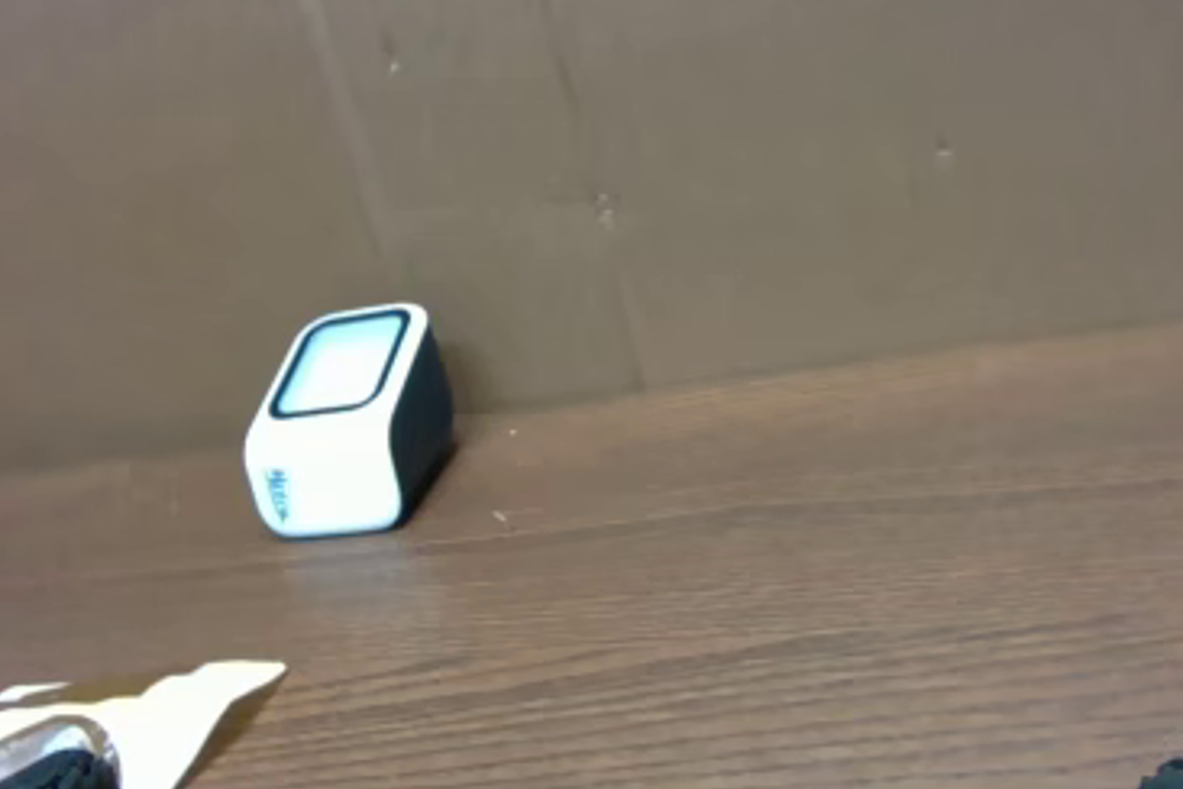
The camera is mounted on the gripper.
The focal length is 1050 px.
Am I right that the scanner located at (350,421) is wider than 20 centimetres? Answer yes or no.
No

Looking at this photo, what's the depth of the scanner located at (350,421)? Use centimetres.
56.1

